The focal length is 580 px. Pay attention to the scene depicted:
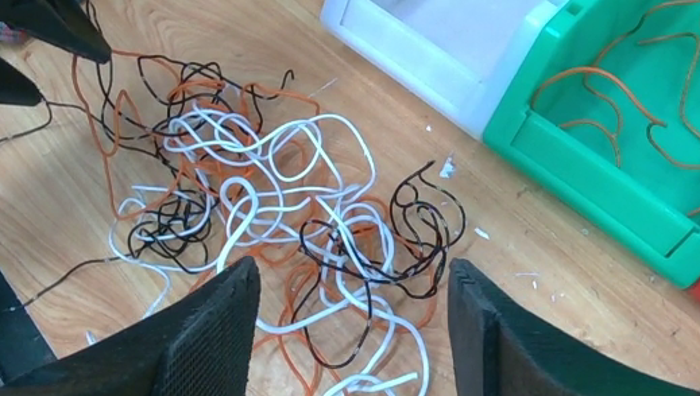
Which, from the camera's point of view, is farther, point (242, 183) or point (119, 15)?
point (119, 15)

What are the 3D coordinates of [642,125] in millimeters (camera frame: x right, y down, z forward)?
(163, -40, 313)

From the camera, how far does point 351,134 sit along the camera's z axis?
34.3cm

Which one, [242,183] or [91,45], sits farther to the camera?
[242,183]

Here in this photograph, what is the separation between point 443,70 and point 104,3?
0.255 metres

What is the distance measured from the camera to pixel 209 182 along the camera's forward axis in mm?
344

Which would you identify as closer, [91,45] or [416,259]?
[91,45]

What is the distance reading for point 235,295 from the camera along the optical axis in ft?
0.408

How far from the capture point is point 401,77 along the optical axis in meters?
0.317

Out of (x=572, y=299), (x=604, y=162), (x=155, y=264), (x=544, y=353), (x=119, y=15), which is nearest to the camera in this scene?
(x=544, y=353)

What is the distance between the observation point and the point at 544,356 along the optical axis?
0.083 m

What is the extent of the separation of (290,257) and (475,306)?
0.218m

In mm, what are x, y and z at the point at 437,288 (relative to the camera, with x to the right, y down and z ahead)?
(46, 47, 300)

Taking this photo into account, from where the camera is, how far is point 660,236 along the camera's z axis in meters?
0.256

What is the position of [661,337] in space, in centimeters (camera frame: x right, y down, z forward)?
(15.3, 6.8, 27.5)

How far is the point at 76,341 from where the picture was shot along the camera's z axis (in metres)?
0.319

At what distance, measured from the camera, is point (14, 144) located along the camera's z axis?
1.233 ft

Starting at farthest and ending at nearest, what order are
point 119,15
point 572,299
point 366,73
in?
point 119,15, point 366,73, point 572,299

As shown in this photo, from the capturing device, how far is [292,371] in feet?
0.969

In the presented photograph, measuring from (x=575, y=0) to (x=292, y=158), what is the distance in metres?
0.174

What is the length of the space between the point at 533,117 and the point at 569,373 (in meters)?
0.221

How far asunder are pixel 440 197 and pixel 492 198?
0.029 m

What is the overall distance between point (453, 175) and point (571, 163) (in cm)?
7.0
